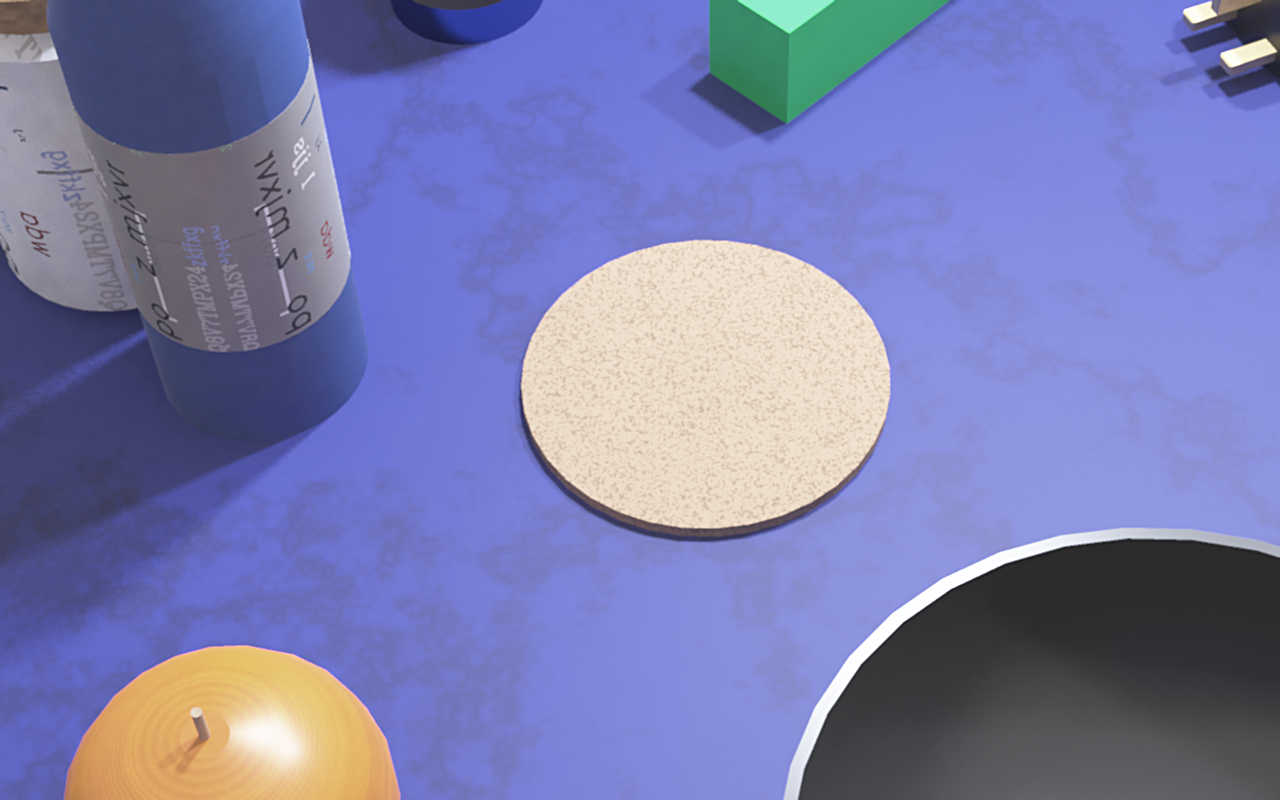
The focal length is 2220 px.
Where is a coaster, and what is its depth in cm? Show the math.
Position in the image: (706, 388)
Edges: (522, 389), (889, 389)
Size in pixels = 889 - 522 = 367 px
Real size ≈ 10.4 cm
Distance from the camera = focal length · real size / size in pixels = 2220 · 10.4 / 367 = 62.9 cm
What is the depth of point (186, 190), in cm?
54.5
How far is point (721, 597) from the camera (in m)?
0.59
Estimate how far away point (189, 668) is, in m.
0.50
